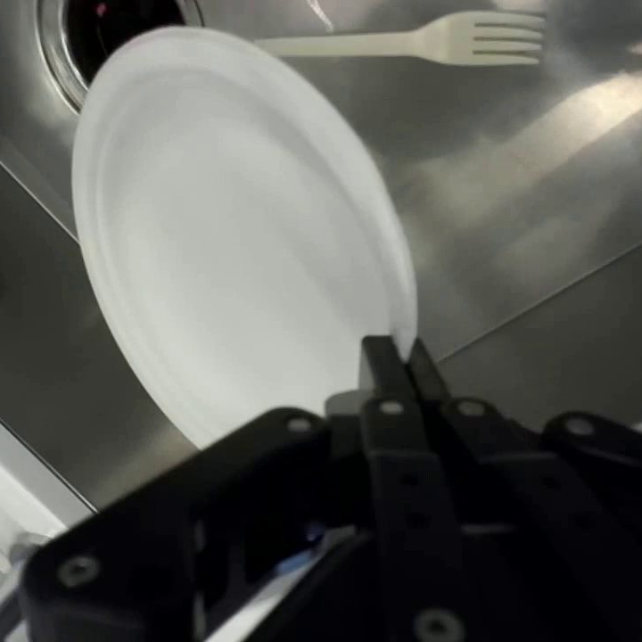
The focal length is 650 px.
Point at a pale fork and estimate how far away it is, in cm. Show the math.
Position in the image: (411, 43)
Edge pixels: (269, 38), (542, 38)
Apparent size = 542 − 269 = 273 px
Actual size ≈ 14.6 cm
Distance = focal length × actual size / apparent size = 650 × 14.6 / 273 = 34.8 cm
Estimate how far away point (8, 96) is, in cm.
45.0
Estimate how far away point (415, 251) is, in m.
0.40
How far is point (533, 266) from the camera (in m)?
0.37
